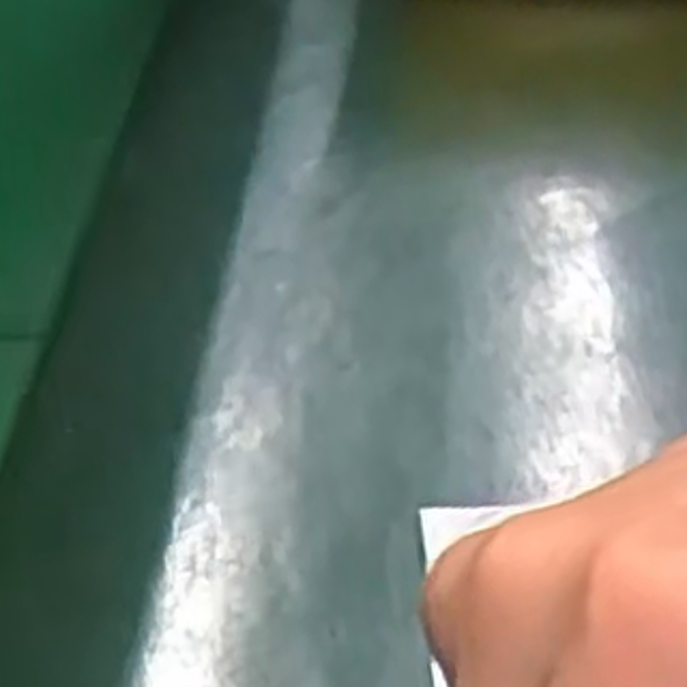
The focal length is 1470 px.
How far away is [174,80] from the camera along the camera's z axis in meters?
0.419

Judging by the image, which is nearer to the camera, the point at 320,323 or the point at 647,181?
the point at 320,323

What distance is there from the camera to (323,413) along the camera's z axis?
0.328 metres

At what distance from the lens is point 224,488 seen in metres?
0.311

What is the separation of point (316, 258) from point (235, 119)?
59mm

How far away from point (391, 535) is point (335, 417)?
3.6cm

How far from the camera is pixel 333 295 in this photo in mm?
357

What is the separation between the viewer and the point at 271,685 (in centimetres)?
27.6

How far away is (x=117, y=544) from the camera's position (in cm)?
30.6

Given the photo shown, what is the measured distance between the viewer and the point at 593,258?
0.362m

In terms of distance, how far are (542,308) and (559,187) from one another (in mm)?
50

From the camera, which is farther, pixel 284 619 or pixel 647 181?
pixel 647 181

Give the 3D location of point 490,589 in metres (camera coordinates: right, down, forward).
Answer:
(0.020, 0.033, 0.200)

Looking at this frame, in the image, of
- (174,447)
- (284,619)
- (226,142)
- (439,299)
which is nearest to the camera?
(284,619)

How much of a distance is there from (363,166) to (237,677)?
0.165m

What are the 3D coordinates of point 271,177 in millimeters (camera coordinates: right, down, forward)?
(-19, -44, 390)

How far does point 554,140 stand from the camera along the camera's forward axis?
0.416 meters

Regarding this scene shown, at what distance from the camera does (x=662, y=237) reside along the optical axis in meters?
0.368

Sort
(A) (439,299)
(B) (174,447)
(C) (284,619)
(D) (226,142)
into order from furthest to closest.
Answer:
(D) (226,142) > (A) (439,299) > (B) (174,447) > (C) (284,619)

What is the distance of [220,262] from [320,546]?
0.301 ft

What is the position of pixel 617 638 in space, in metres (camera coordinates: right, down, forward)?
(0.033, 0.036, 0.179)

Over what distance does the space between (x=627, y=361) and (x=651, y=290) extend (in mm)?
25

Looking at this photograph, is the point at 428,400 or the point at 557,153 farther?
the point at 557,153
